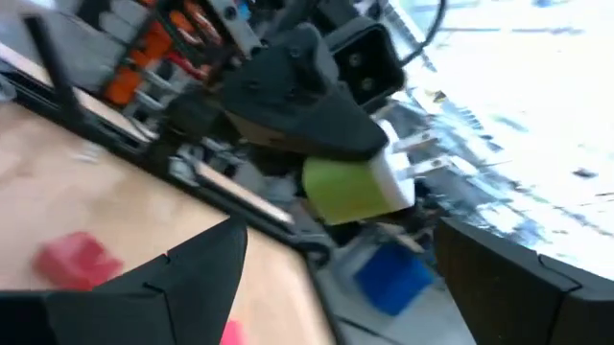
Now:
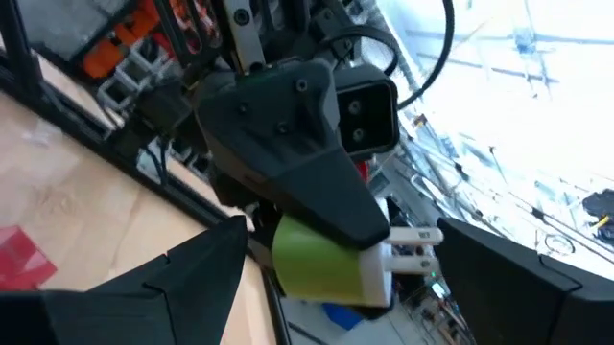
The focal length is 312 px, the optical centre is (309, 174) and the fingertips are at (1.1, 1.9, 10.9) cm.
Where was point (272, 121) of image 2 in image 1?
[281, 90]
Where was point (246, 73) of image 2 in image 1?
[247, 57]
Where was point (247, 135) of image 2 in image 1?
[264, 107]
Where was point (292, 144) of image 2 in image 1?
[301, 102]
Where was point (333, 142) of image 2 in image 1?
[332, 88]
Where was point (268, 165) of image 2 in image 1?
[285, 123]
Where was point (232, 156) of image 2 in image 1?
[256, 126]
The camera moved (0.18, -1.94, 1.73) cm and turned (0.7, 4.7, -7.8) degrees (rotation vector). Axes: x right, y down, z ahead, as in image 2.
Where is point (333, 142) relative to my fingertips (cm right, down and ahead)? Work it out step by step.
In image 1: (332, 88)
Lens distortion: small
Without the rotation = (332, 88) rotated by (-0.7, -4.7, 7.8) degrees = (318, 95)
Parallax in y = 95 - 142 = -47 px
Pixels from centre = 95 - 174 = -79 px
Depth = (focal length * move down - pixels from centre * move ahead) / parallax = (312 * (-1.94) - (-79) * 1.73) / (-47) = (-605.28 - (-136.67)) / (-47) = -468.61 / (-47) = 10.0 cm
Right of the camera = (x - centre x) * depth / focal length = (333 - 309) * 10.0 / 312 = 0.8 cm
Down from the camera = (y - centre y) * depth / focal length = (142 - 174) * 10.0 / 312 = -1.0 cm
Offset = (right, down, depth) - fingertips = (0.8, -1.0, 10.0) - (1.1, 1.9, 10.9) = (-0.3, -2.9, -0.9) cm
If I closed now, would that point be between the fingertips? no
